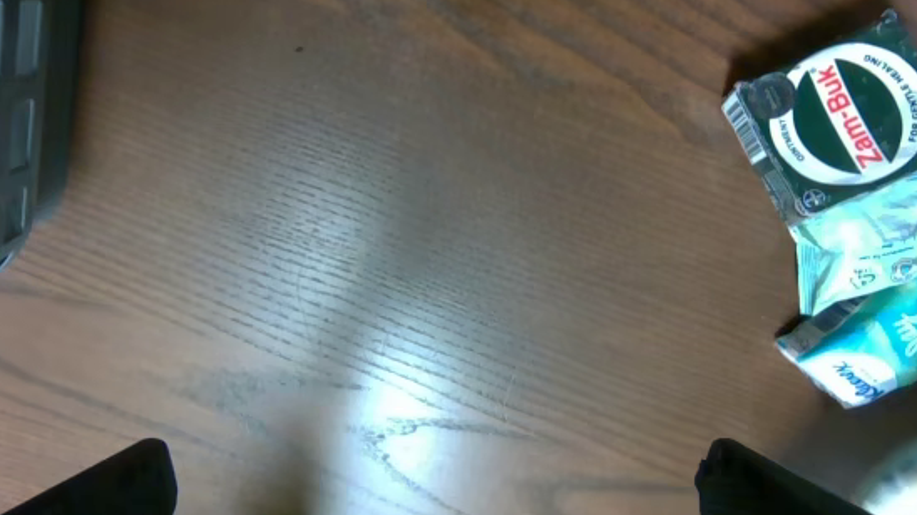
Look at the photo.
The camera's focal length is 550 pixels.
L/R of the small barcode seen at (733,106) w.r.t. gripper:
right
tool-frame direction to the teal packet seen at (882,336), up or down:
down
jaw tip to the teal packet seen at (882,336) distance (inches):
10.4
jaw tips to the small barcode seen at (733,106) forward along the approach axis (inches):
6.7
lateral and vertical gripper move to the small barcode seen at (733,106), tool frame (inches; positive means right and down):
5.1, -1.5
